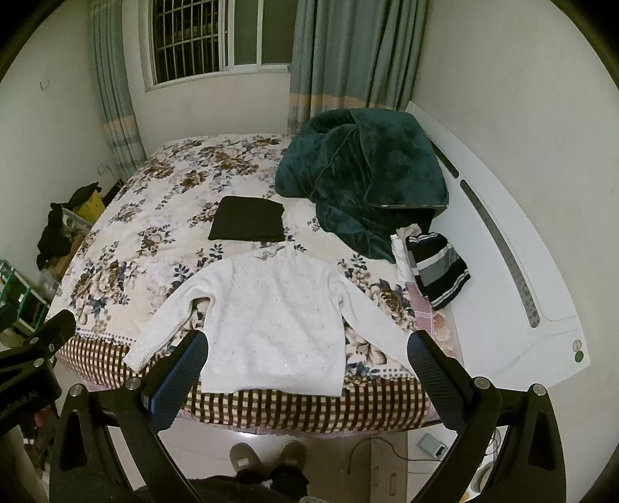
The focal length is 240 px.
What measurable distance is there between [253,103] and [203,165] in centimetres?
83.4

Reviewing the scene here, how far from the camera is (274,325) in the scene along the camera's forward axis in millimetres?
543

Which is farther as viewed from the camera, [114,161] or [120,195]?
[114,161]

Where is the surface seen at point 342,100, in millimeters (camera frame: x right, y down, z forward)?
(241, -1096, 1336)

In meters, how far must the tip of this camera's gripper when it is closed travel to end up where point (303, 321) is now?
0.440

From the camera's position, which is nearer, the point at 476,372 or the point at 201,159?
the point at 476,372

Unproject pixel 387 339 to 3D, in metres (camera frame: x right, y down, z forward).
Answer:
(0.193, 0.184, 0.532)

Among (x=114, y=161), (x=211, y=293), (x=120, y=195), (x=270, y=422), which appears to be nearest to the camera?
(x=270, y=422)

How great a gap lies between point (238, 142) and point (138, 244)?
2.629ft

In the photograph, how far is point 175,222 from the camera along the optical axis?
0.747 meters

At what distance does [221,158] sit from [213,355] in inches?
36.81

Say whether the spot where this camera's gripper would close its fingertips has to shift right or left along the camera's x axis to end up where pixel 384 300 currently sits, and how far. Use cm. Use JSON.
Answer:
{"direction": "right", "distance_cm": 20.4}

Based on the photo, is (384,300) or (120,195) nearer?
(384,300)

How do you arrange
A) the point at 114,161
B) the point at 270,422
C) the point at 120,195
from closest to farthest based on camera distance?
the point at 270,422
the point at 120,195
the point at 114,161

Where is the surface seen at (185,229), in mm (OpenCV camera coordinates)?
(-409, -111, 725)

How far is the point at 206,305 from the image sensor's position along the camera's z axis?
0.564m

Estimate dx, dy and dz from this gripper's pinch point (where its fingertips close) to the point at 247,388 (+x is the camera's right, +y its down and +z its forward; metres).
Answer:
(-0.130, 0.232, 0.317)

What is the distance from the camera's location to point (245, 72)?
4.091 ft

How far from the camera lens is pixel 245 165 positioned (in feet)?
3.261

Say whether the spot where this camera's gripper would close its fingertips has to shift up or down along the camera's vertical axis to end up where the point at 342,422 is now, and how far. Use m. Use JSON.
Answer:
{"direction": "down", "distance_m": 0.300}

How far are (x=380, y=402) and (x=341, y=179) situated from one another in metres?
0.788

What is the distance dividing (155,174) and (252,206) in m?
0.639

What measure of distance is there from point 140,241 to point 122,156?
5.175 feet

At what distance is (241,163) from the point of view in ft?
3.289

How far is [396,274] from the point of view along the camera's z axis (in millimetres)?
661

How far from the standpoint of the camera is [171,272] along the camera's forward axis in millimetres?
616

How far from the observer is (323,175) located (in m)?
0.902
